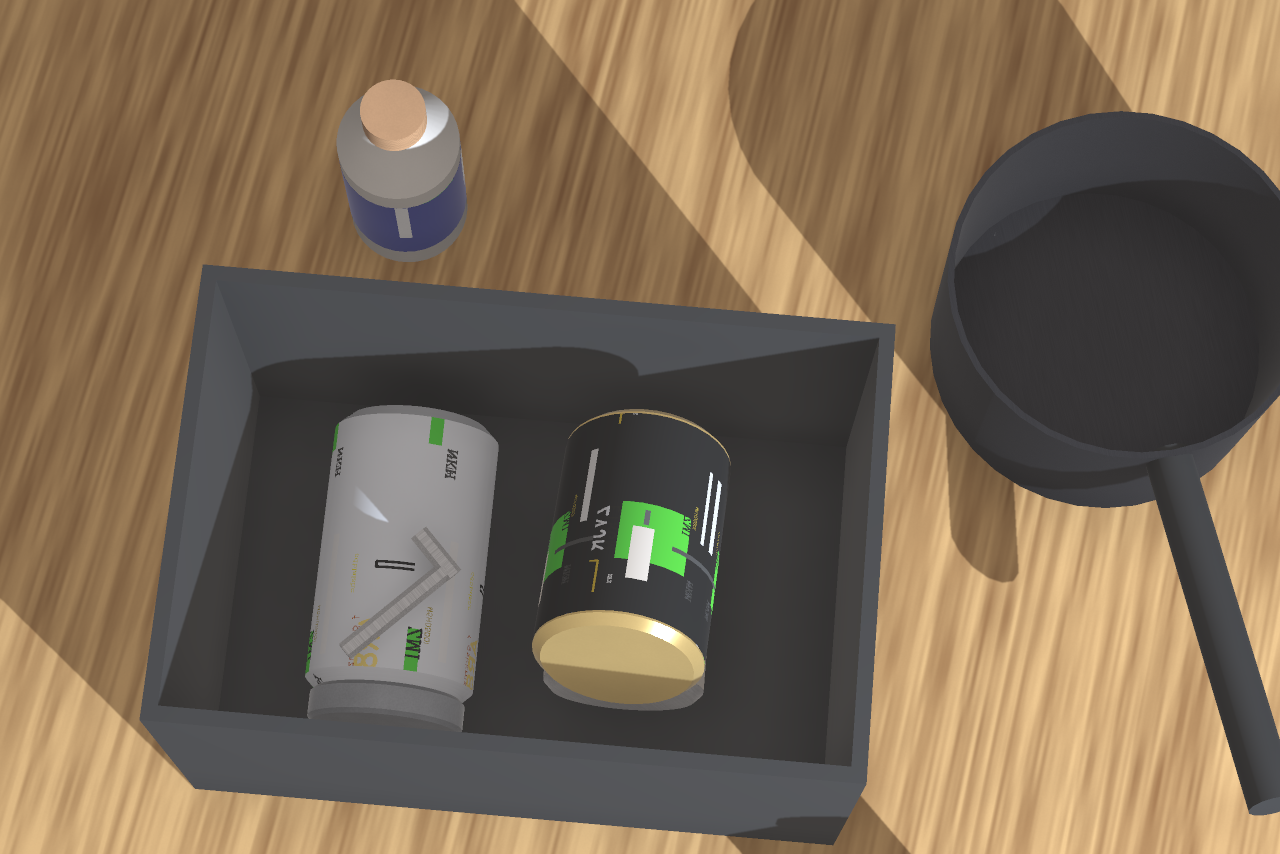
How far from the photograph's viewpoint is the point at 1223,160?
1.34m

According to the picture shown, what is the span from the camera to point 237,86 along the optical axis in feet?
4.71

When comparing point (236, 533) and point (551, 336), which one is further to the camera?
point (236, 533)

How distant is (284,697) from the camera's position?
134.1 cm

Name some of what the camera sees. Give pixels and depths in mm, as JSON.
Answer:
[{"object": "bottle", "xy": [403, 171], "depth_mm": 1317}, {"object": "jar", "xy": [379, 559], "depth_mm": 1283}]

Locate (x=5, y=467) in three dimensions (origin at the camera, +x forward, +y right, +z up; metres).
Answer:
(1.375, -0.307, -0.020)

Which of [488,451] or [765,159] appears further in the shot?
[765,159]

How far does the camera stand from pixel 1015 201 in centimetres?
140.2

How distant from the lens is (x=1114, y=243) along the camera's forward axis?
1413 mm

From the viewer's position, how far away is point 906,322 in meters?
1.40

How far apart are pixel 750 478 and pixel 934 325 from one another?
116mm

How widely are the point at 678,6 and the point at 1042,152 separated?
0.21 meters

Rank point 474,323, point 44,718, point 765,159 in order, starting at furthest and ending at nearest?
point 765,159 → point 44,718 → point 474,323

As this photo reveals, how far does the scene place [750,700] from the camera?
1344 mm

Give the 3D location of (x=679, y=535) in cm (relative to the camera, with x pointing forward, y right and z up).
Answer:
(120.5, 1.7, -4.6)

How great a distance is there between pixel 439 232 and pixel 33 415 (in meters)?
0.22

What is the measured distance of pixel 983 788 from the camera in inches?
52.64

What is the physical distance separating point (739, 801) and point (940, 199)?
0.35 metres
